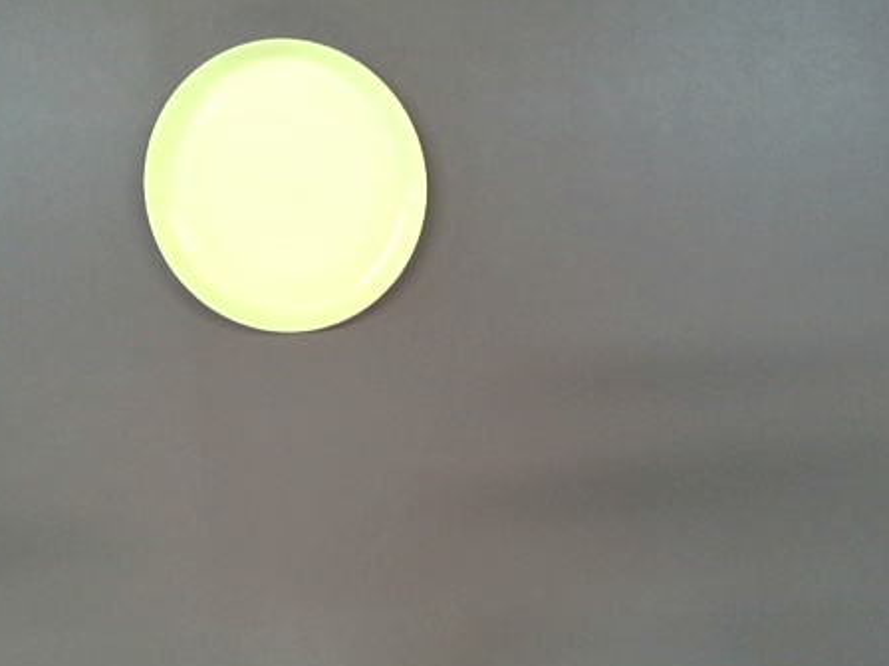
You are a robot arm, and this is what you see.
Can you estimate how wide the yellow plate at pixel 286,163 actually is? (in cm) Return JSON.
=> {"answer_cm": 19}
